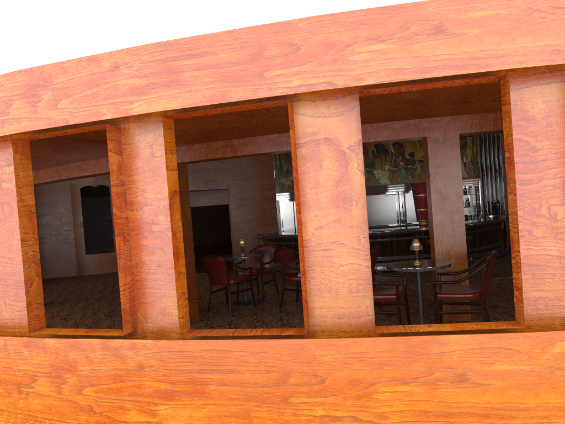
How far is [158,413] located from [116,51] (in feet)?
7.80

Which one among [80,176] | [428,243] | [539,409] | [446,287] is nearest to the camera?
[539,409]

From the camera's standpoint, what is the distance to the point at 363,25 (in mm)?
2808

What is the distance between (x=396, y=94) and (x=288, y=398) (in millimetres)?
2503

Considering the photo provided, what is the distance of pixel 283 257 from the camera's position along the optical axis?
696 cm

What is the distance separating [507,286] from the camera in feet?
23.3

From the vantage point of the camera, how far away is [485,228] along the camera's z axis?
1275 cm

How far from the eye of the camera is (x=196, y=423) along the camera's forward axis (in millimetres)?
3135

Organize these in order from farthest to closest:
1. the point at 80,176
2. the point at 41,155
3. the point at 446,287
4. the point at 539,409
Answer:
1. the point at 80,176
2. the point at 41,155
3. the point at 446,287
4. the point at 539,409

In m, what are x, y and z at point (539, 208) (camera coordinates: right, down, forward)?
(1.53, -0.06, 2.91)

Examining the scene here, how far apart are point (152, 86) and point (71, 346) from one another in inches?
73.6

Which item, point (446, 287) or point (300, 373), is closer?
point (300, 373)

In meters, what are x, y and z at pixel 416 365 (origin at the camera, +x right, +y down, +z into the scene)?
(0.77, 0.85, 2.83)

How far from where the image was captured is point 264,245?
7991mm

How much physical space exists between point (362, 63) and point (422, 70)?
341mm

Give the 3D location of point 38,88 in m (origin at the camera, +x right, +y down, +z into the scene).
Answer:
(-1.68, -0.90, 3.38)

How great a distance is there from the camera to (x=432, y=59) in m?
2.76

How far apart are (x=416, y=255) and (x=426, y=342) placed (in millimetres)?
2252

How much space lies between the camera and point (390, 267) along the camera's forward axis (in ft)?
16.1

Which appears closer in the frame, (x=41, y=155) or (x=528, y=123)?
(x=528, y=123)

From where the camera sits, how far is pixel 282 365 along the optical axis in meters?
2.98

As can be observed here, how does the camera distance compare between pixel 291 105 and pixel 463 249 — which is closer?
pixel 291 105

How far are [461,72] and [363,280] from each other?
1349 millimetres
